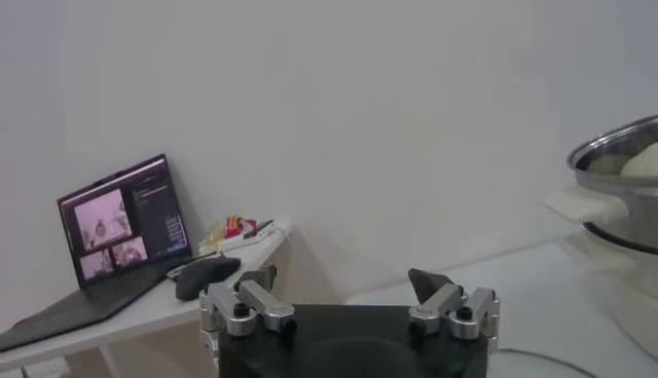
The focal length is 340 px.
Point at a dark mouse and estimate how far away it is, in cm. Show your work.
Position in the image: (209, 270)
Edges: (176, 292), (228, 257)
Apparent size = √((228 − 176)² + (292 − 257)²) = 63 px
Physical size ≈ 9.0 cm
Distance from the camera = focal length × physical size ÷ apparent size = 340 × 9.0 ÷ 63 = 48.6 cm
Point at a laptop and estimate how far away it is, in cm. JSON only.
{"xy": [121, 218], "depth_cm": 81.4}
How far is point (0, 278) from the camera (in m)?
0.96
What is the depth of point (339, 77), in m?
0.68
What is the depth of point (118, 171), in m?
0.82
